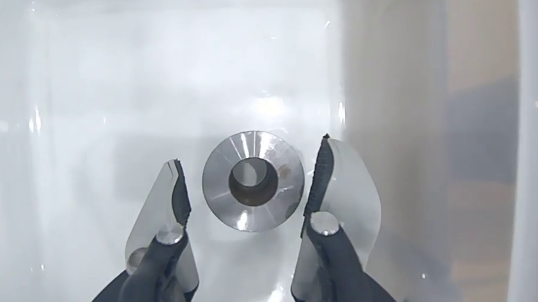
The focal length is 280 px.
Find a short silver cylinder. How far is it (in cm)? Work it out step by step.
Pixel: (253, 178)
Edges: (202, 181), (303, 181)
Apparent span = 303 − 202 = 101 px
Physical span ≈ 3.8 cm
Depth = focal length × physical span / apparent span = 280 × 3.8 / 101 = 10.5 cm
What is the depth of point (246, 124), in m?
0.154
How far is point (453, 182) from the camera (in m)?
0.085
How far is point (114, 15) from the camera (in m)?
0.147
